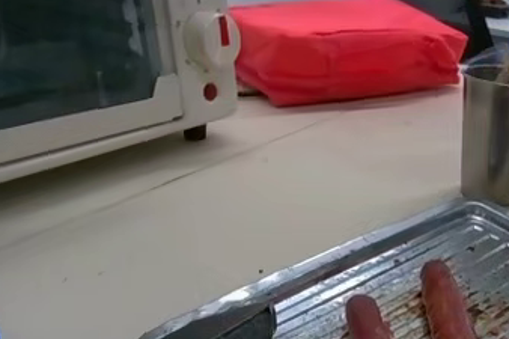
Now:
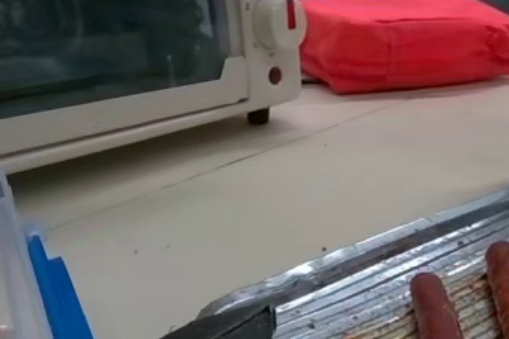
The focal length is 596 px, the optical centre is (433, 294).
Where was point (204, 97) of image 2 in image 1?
[136, 116]
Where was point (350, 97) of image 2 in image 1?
[289, 109]
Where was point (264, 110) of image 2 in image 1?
[200, 127]
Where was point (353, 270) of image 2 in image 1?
[289, 293]
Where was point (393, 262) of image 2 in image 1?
[331, 283]
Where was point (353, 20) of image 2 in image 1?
[289, 32]
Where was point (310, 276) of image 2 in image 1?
[246, 302]
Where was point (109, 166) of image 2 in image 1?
[37, 189]
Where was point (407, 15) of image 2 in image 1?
[344, 27]
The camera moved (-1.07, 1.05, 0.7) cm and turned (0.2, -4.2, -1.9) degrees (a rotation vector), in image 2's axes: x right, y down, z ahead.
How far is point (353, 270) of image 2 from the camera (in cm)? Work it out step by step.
In image 1: (289, 293)
Lens distortion: small
Corrected for the turn = (289, 293) rotated by (-0.2, 4.2, 1.9) degrees = (335, 291)
Parallax in y = 291 - 270 = 21 px
Pixels from centre = 291 - 294 = -3 px
Depth = (focal length * move down - pixels from centre * move ahead) / parallax = (596 * 1.05 - (-3) * 0.7) / 21 = (625.8 - (-2.1)) / 21 = 627.9 / 21 = 29.9 cm
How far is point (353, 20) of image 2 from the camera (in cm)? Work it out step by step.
In image 1: (289, 32)
Lens distortion: small
Corrected for the turn = (289, 32) rotated by (-0.2, 4.2, 1.9) degrees = (343, 34)
Parallax in y = 34 - 20 = 14 px
Pixels from centre = 34 - 294 = -260 px
Depth = (focal length * move down - pixels from centre * move ahead) / parallax = (596 * 1.05 - (-260) * 0.7) / 14 = (625.8 - (-182)) / 14 = 807.8 / 14 = 57.7 cm
